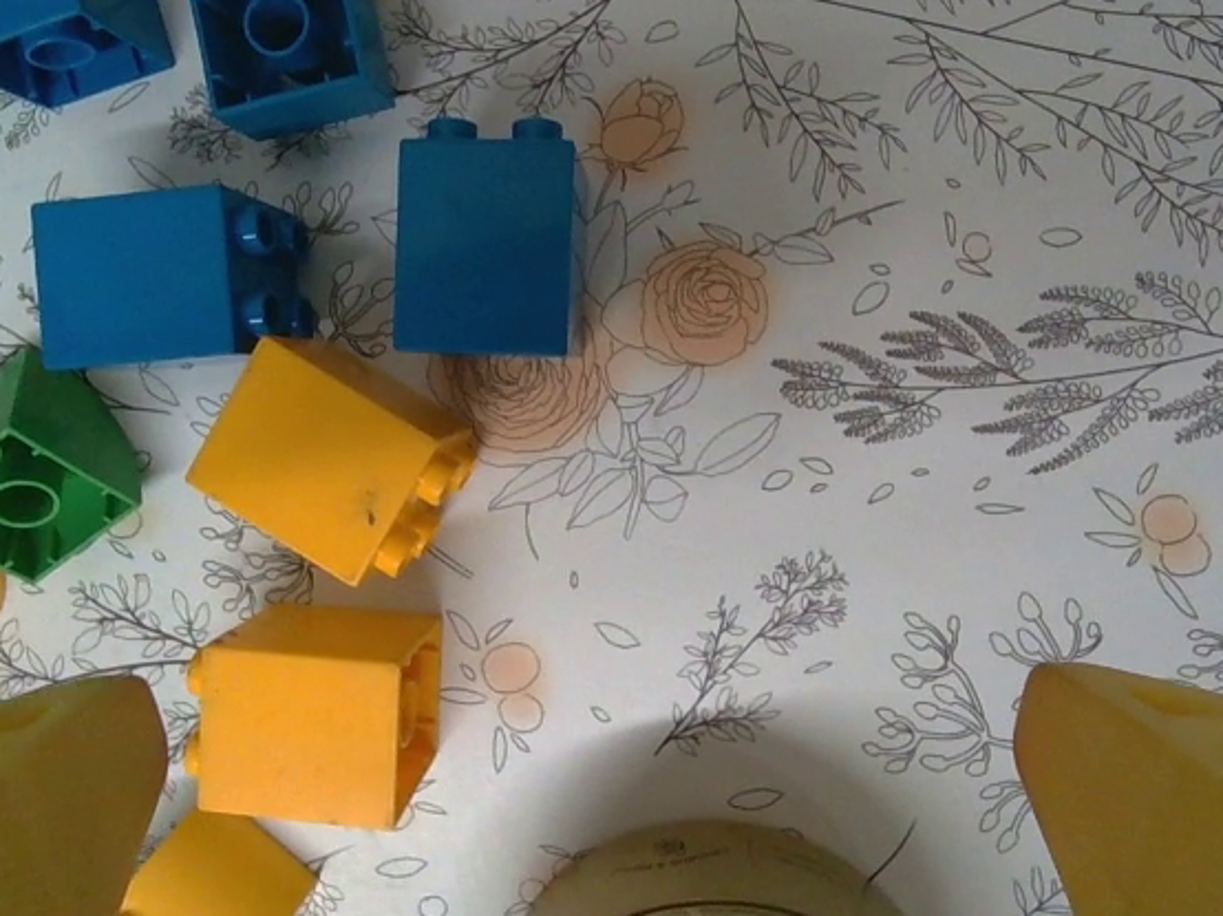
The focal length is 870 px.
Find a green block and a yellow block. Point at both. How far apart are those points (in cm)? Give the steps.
Green block: at (23, 473), depth ≈ 17.3 cm
Yellow block: at (325, 453), depth ≈ 15.7 cm
Difference in the image plane ≈ 6.7 cm
Depth difference = 17.3 − 15.7 = 1.6 cm
Total distance = √(difference in the image plane² + depth difference²) = √(6.7² + 1.6²) = 6.9 cm
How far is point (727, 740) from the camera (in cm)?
18.3
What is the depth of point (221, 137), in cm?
19.0
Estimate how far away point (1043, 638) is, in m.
0.18
